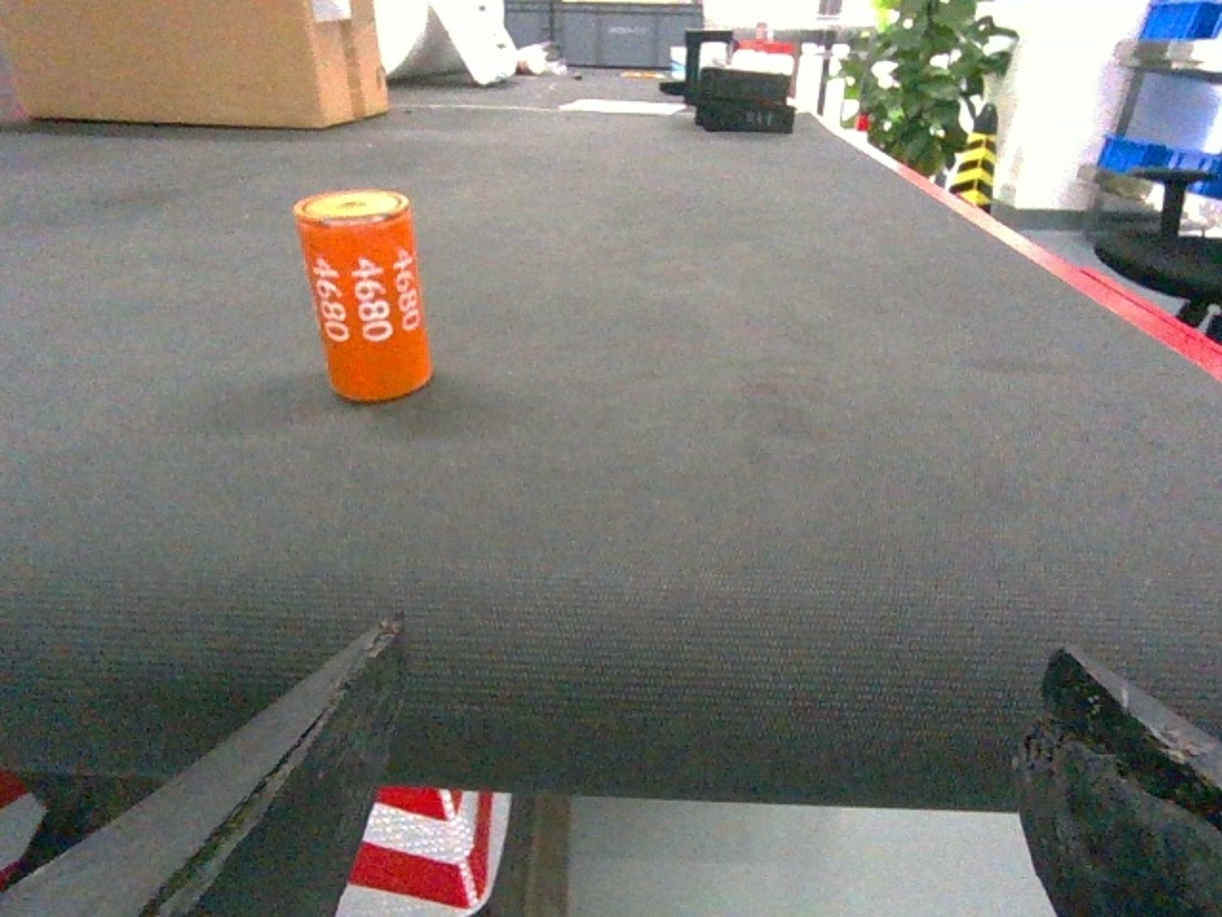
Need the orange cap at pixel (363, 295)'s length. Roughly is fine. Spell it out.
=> Nine centimetres.
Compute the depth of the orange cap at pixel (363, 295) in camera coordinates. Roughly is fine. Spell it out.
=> Thirty-two centimetres.
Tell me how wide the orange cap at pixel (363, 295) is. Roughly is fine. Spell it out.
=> Four centimetres.
